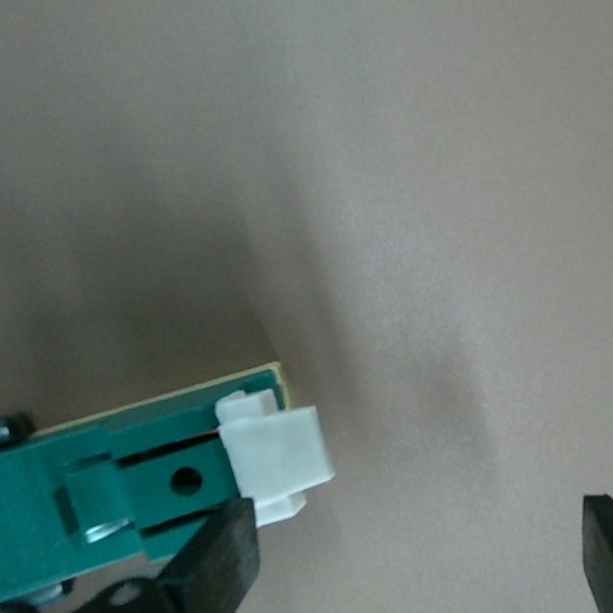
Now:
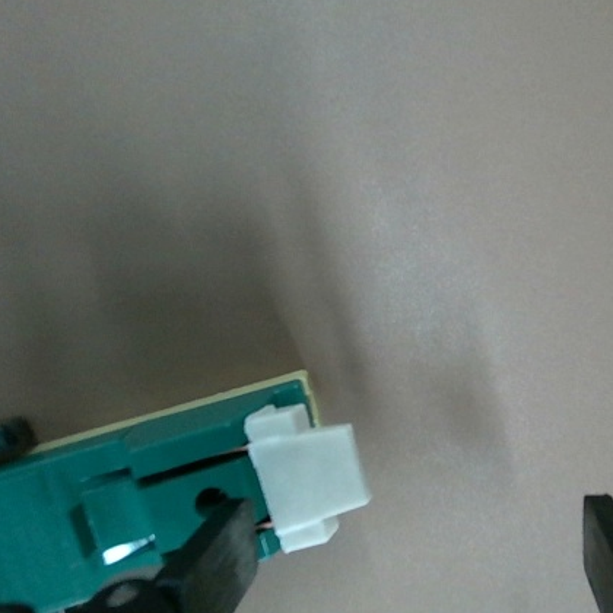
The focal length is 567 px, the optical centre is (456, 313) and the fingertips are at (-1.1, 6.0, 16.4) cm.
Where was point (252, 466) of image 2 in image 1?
[223, 446]
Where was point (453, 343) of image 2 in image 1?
[418, 335]
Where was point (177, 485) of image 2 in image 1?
[153, 466]
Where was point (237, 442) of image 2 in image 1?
[208, 425]
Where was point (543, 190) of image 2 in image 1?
[503, 189]
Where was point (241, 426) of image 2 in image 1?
[212, 410]
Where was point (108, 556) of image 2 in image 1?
[91, 535]
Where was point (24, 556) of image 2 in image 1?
[10, 536]
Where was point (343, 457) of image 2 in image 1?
[307, 436]
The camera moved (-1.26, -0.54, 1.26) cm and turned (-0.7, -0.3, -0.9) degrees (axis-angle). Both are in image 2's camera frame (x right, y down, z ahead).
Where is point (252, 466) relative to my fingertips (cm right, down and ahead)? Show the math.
Same point in image 1: (223, 446)
Lens distortion: small
Corrected for the turn = (223, 446) rotated by (0.7, 0.3, 0.9) degrees = (225, 435)
Shift in y = 435 − 466 = -31 px
Pixels from centre = 435 − 313 = 122 px
Depth = (focal length × move down − pixels from centre × move ahead) ÷ shift = (567 × (-0.54) − 122 × 1.26) ÷ (-31) = (-306.18 − 153.72) ÷ (-31) = -459.9 ÷ (-31) = 14.8 cm
Right of the camera = (x − centre x) × depth ÷ focal length = (252 − 456) × 14.8 ÷ 567 = -5.3 cm
Down from the camera = (y − centre y) × depth ÷ focal length = (466 − 313) × 14.8 ÷ 567 = 4.0 cm
Offset = (right, down, depth) − fingertips = (-5.3, 4.0, 14.8) − (-1.1, 6.0, 16.4) = (-4.2, -2.0, -1.6) cm
If I closed now, would that point be between the fingertips? no
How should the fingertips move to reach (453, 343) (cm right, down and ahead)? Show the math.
Same point in image 1: (418, 335)
Lens distortion: small
Corrected for the turn = (418, 335) rotated by (0.7, 0.3, 0.9) degrees = (421, 327)
Shift in x = 421 − 453 = -32 px
Pixels from centre = 421 − 456 = -35 px
Depth = (focal length × move right − pixels from centre × move ahead) ÷ shift = (567 × (-1.26) − (-35) × 1.26) ÷ (-32) = (-714.42 − (-44.1)) ÷ (-32) = -670.32 ÷ (-32) = 20.9 cm
Right of the camera = (x − centre x) × depth ÷ focal length = (453 − 456) × 20.9 ÷ 567 = -0.1 cm
Down from the camera = (y − centre y) × depth ÷ focal length = (343 − 313) × 20.9 ÷ 567 = 1.1 cm
Offset = (right, down, depth) − fingertips = (-0.1, 1.1, 20.9) − (-1.1, 6.0, 16.4) = (1.0, -4.9, 4.5) cm
If I closed now, would that point be between the fingertips? no
